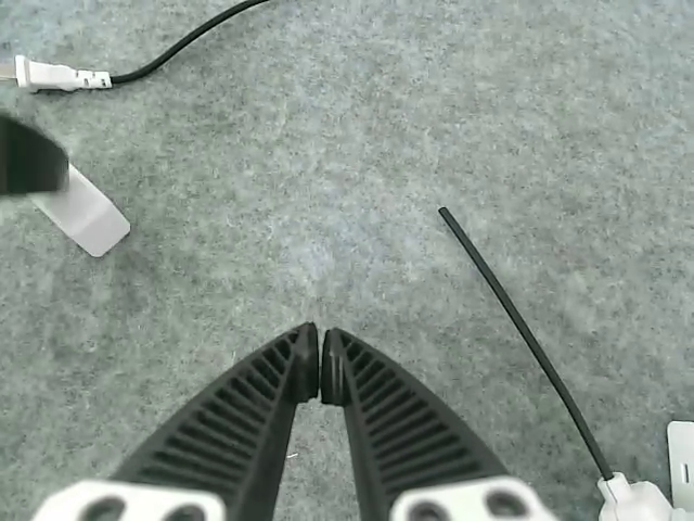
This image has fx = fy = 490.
(1) How far away from the viewer does the connector near 640,502 sit?
Solution: Roughly 17.9 cm from the viewpoint.
(2) hey which is further back, the surface at 652,195 or the surface at 11,416
Solution: The more distant is the surface at 652,195.
(3) What's the camera's distance to the surface at 373,67?
Solution: Close to 26.5 cm.
(4) Using depth, how far is the surface at 262,32 from the connector near 640,502?
Solution: Roughly 27.8 cm in a straight line.
(5) So how far away from us is the surface at 402,203 in this picture?
Solution: It's about 23.8 cm away.
(6) Find the depth of the surface at 362,169.
Solution: The camera is 24.3 cm from the surface at 362,169.
